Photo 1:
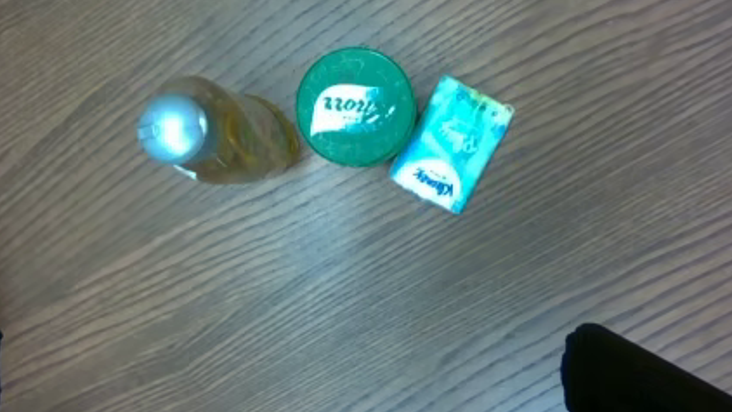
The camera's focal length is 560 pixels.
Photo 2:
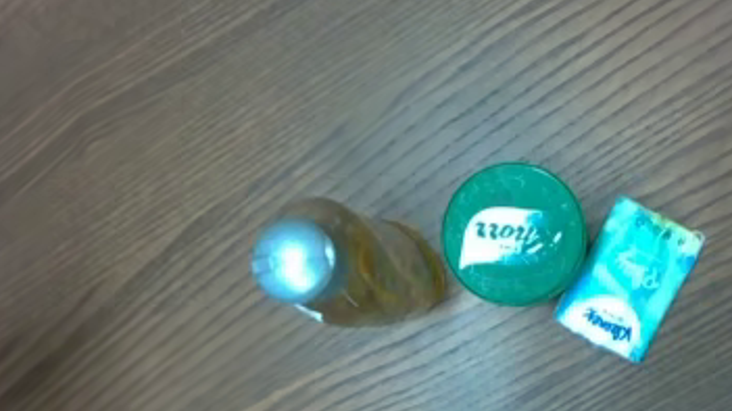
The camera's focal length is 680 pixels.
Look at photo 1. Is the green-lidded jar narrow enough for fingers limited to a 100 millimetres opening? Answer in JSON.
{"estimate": true}
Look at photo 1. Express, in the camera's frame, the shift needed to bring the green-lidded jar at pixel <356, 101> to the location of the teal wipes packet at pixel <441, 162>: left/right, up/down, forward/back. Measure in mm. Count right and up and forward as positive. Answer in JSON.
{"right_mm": 59, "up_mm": -34, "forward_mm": 52}
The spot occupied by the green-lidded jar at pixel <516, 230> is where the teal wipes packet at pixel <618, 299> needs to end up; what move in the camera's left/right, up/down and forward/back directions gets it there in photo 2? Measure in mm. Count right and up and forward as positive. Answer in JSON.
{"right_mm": -59, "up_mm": 32, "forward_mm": -52}
